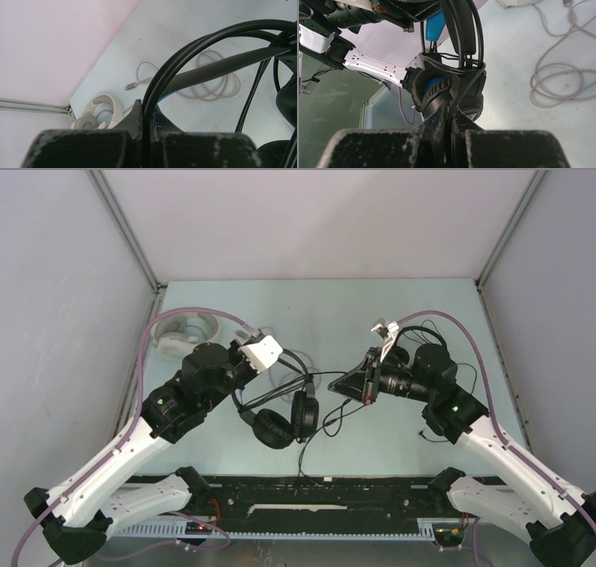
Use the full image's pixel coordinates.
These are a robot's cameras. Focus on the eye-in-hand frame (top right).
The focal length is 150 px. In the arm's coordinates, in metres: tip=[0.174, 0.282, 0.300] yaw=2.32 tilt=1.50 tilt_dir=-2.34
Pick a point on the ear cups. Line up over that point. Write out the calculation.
Ear cups: at (449, 92)
Going straight down, the gripper lands at: (524, 149)
Offset right in the image ≈ -0.024 m
Offset up in the image ≈ 0.037 m
Image right, in the arm's axes = (cos(yaw), sin(yaw)) = (cos(2.32), sin(2.32)) = (-0.681, 0.732)
Image up, in the arm's axes = (-sin(yaw), cos(yaw)) = (-0.732, -0.681)
Move = offset right * image right + offset up * image up = -0.024 * (-0.681, 0.732) + 0.037 * (-0.732, -0.681) = (-0.011, -0.043) m
Goal = tip + move = (0.174, 0.282) + (-0.011, -0.043) = (0.163, 0.239) m
Distance to move = sqrt((-0.011)^2 + (-0.043)^2) = 0.044 m
Lined up to begin with (within 0.02 m)? 0.044 >= 0.02, so no
